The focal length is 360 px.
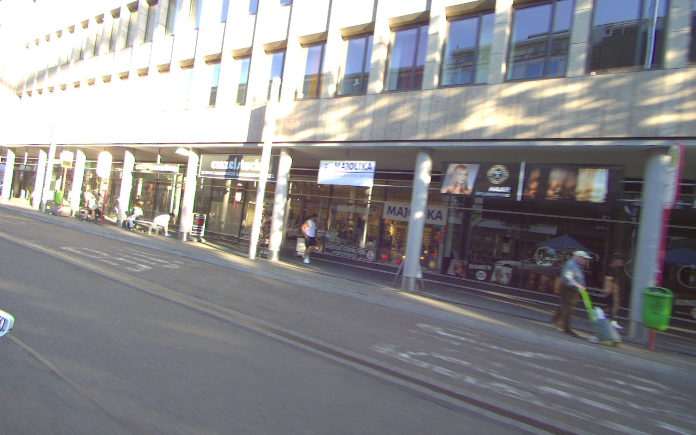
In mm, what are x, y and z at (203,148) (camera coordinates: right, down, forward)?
(-5935, -3098, 14586)

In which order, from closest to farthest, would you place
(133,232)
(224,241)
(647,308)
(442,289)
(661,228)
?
1. (647,308)
2. (661,228)
3. (442,289)
4. (133,232)
5. (224,241)

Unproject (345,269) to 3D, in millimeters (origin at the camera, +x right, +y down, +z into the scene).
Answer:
(-143, 1482, 12964)

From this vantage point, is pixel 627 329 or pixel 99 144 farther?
pixel 99 144

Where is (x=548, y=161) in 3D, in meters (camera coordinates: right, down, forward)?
(5.31, -1.68, 9.53)

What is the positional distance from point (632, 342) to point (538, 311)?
229cm

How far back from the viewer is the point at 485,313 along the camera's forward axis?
7.97 m

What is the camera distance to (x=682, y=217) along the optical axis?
11.9m

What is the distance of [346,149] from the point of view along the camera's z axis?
37.6 ft

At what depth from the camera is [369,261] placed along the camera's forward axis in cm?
1410

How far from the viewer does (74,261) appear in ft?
27.8

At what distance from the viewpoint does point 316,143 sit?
11.4m

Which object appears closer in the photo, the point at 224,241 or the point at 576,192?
the point at 576,192

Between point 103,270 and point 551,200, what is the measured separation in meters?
10.4

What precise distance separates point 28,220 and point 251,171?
446 inches

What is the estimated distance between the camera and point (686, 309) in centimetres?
935

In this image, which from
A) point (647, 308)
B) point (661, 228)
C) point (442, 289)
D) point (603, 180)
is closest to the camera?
point (647, 308)

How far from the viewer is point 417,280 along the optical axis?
32.5 ft

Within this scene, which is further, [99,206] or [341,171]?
[99,206]

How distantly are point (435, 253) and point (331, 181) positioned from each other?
476 centimetres

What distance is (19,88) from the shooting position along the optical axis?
24957 mm

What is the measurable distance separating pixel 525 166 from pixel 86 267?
412 inches

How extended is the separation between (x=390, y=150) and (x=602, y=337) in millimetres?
6822
